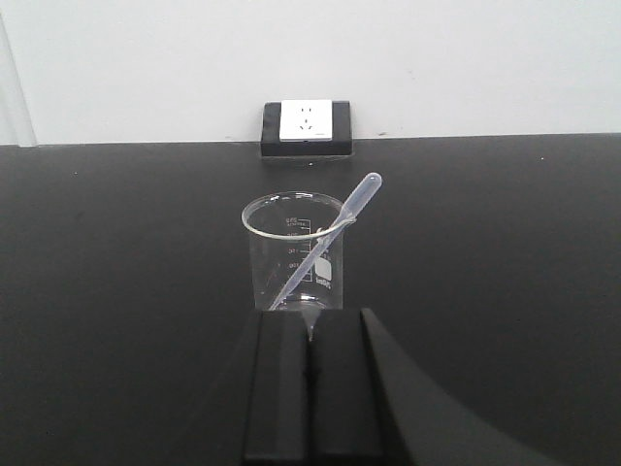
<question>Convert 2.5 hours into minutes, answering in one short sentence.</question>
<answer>2.5 hours is 150 minutes.</answer>
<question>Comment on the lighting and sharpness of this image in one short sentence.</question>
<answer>The lighting is fairly even and the main objects are clear, though the gripper at the bottom is dark and blurry.</answer>
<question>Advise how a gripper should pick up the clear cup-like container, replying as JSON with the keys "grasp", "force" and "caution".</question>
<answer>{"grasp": "close the jaws on opposite sides of the container's body, below the rim", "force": "gentle but firm enough to prevent slipping", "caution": "keep it upright and avoid knocking the thin stick-like item leaning inside"}</answer>
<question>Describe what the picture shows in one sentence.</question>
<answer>A clear beaker with a translucent plastic pipette leaning in it stands on a black surface, with a power socket behind it against a pale wall and a dark gripper at the bottom.</answer>
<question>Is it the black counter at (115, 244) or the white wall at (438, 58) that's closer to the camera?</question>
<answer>black counter</answer>
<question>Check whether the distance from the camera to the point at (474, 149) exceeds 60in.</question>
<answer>Nope.</answer>
